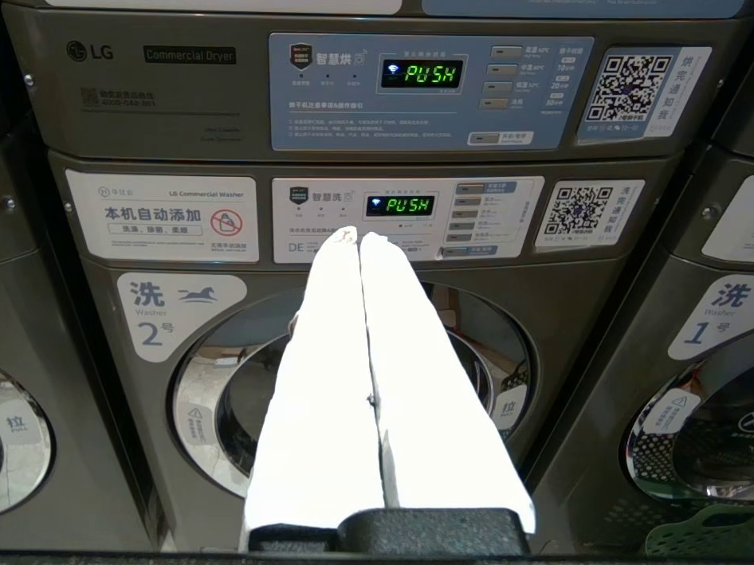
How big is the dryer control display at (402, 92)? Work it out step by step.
Real size ≈ 27.9 cm
Opposite edges: (270, 91), (575, 95)
Size in pixels = √((575 - 270)² + (95 - 91)²) = 305 px
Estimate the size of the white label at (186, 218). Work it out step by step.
Real size ≈ 18.7 cm
Opposite edges: (77, 214), (256, 221)
Size in pixels = √((256 - 77)² + (221 - 214)²) = 179 px
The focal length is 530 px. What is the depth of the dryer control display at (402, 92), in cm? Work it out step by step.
Distance from the camera = focal length × real size / size in pixels = 530 × 27.9 / 305 = 48.5 cm
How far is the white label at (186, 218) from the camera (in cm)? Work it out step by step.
Distance from the camera = focal length × real size / size in pixels = 530 × 18.7 / 179 = 55.4 cm
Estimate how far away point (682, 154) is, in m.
0.551
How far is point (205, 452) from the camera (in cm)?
80.7
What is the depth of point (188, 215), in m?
0.542
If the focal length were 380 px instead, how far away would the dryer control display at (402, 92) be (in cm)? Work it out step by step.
Distance from the camera = focal length × real size / size in pixels = 380 × 27.9 / 305 = 34.8 cm
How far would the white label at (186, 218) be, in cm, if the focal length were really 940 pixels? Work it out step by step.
Distance from the camera = focal length × real size / size in pixels = 940 × 18.7 / 179 = 98.2 cm
